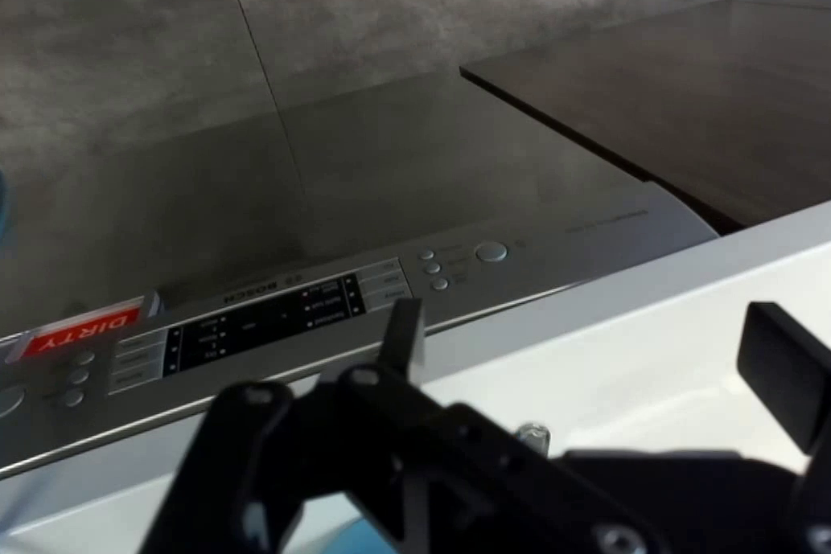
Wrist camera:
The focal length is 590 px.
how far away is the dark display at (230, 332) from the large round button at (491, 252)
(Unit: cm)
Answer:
17.1 cm.
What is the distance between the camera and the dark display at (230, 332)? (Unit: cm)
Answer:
36.3 cm.
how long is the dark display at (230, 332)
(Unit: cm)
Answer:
12.1 cm.
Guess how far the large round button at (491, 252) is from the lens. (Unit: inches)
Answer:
15.5 in.
